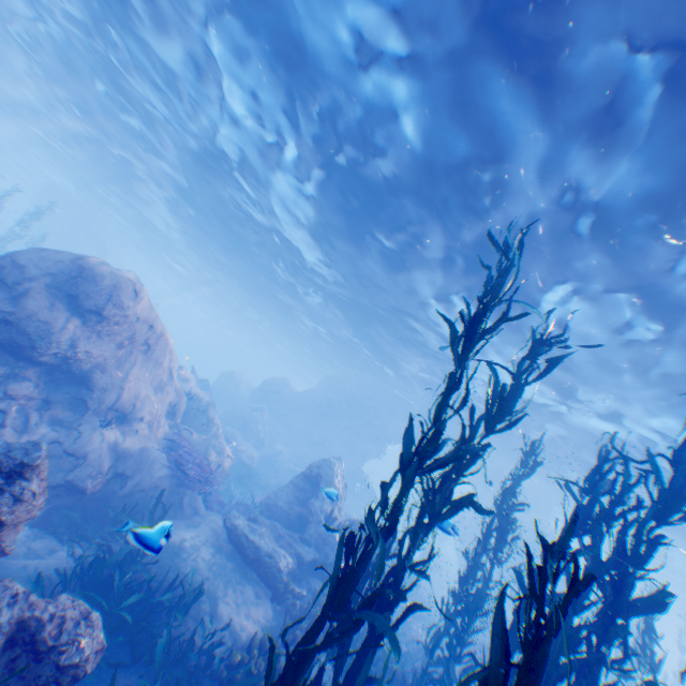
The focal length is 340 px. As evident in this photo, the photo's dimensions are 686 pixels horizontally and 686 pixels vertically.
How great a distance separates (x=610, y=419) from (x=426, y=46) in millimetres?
16370

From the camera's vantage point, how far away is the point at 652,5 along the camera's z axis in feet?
17.7

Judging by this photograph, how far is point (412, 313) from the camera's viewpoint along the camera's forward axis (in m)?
17.8

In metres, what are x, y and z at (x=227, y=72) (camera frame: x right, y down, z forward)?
(-3.85, -9.04, 11.46)

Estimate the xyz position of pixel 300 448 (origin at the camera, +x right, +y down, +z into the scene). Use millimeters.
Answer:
(-3695, 9215, 29938)

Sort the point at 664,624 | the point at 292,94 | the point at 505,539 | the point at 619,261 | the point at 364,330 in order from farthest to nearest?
the point at 664,624
the point at 364,330
the point at 292,94
the point at 619,261
the point at 505,539

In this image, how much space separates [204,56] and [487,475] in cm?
3316

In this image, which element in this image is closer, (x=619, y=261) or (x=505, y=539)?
(x=505, y=539)

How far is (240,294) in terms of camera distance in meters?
34.3

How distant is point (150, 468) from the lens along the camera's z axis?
1019 cm

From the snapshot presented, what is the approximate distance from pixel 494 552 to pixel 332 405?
78.9 ft

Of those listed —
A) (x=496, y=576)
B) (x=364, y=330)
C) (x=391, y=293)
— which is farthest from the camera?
(x=496, y=576)

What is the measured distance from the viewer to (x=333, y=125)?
10.8 metres

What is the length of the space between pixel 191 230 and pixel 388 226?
19825 millimetres

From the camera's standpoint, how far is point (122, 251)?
46.4 meters

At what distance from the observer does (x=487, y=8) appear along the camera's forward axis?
651 centimetres

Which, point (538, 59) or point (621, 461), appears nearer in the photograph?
point (621, 461)

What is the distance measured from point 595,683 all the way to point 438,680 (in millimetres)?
3689

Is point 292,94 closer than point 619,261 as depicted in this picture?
No

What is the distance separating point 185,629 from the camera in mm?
6488

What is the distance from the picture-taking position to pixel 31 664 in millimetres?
4070

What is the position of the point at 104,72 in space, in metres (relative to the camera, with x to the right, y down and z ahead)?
(-10.85, -12.32, 15.61)

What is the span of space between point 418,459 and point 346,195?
11.7 m
